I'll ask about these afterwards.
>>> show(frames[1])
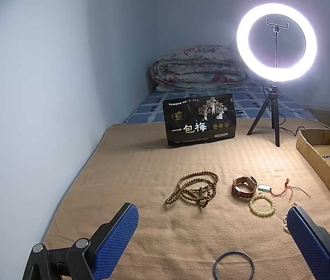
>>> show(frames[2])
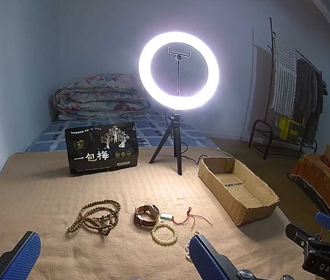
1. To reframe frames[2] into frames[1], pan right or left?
Left.
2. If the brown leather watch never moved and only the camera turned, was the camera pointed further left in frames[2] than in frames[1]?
No.
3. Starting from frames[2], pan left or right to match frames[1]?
Left.
